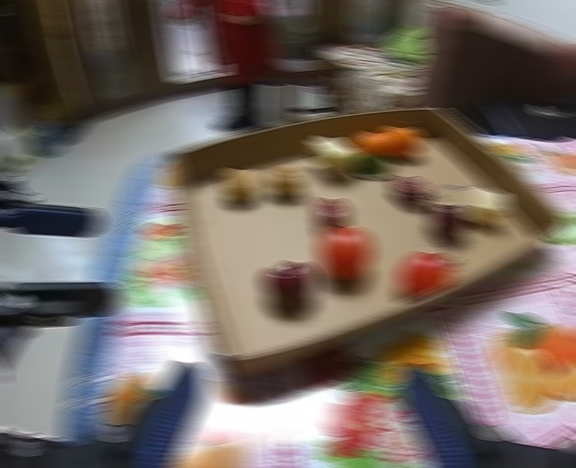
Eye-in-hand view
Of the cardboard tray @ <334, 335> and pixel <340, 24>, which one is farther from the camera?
pixel <340, 24>

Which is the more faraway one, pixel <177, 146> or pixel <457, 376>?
pixel <177, 146>

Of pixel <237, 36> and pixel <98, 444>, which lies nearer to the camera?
pixel <98, 444>

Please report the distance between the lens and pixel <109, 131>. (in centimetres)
248.3

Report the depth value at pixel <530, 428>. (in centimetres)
13.7

